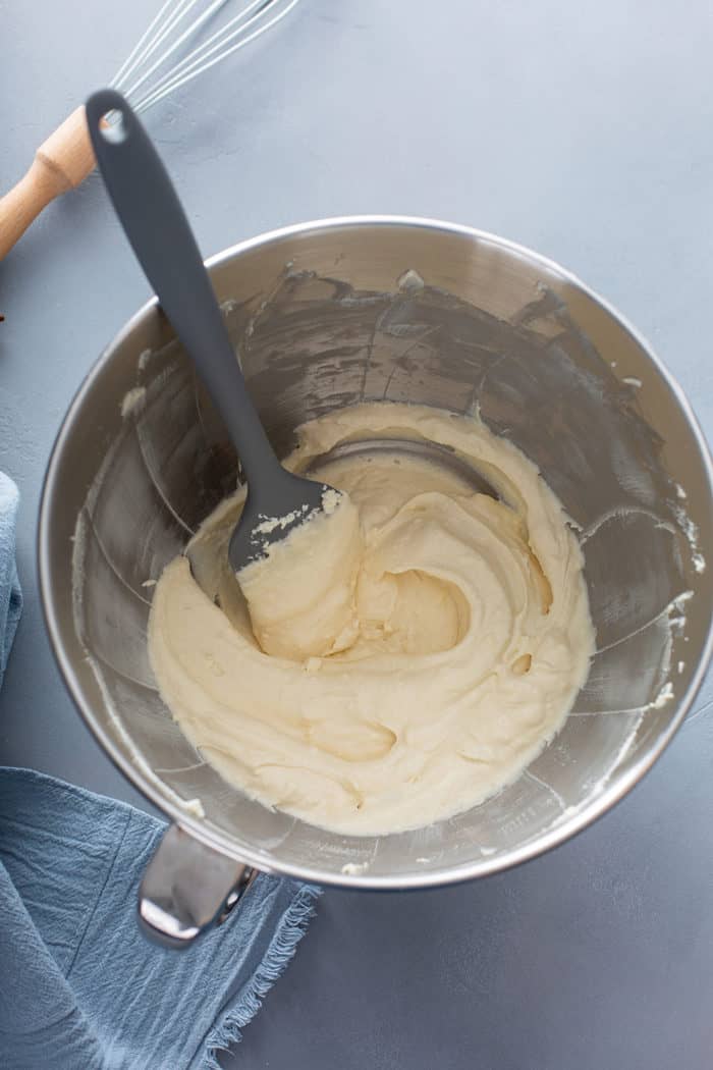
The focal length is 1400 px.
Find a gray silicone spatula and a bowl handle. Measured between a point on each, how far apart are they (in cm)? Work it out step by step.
Gray silicone spatula: pixel (194, 316), depth ≈ 50.7 cm
Bowl handle: pixel (188, 890), depth ≈ 48.0 cm
Offset across the image ≈ 20.0 cm
Depth offset = 50.7 − 48.0 = 2.7 cm
Distance = √(offset across the image² + depth offset²) = √(20.0² + 2.7²) = 20.2 cm
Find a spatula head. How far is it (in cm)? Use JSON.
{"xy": [275, 515], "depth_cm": 59.0}
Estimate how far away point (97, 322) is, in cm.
66.4
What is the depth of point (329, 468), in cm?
65.4
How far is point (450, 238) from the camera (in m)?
0.537
